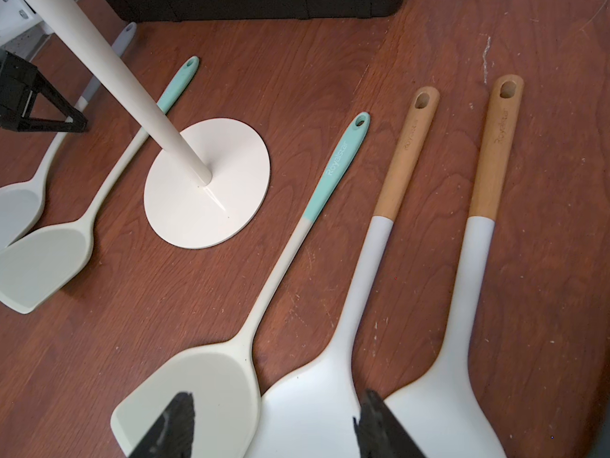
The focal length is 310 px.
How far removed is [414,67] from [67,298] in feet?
1.329

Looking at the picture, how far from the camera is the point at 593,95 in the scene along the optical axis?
0.277 meters

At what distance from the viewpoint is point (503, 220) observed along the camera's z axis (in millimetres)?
254

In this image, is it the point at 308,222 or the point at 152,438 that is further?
the point at 308,222

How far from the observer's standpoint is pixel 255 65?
352 millimetres

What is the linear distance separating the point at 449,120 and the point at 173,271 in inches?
11.05

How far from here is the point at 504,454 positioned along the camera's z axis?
0.192m

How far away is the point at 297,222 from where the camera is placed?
0.281 metres

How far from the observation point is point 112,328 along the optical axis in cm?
27.9

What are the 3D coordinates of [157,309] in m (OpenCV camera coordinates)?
(-0.137, 0.069, 0.277)

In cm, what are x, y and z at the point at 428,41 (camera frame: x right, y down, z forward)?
(11.9, -17.1, 32.3)

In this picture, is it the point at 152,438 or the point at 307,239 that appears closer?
the point at 152,438

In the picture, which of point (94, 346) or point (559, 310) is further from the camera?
point (94, 346)

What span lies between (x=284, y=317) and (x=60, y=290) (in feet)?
0.786

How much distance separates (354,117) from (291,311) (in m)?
0.180

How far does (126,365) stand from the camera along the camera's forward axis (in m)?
0.264

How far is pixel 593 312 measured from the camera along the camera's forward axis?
0.741 ft

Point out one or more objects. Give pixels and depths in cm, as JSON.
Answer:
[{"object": "wood spatula", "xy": [305, 418], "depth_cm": 21.9}]
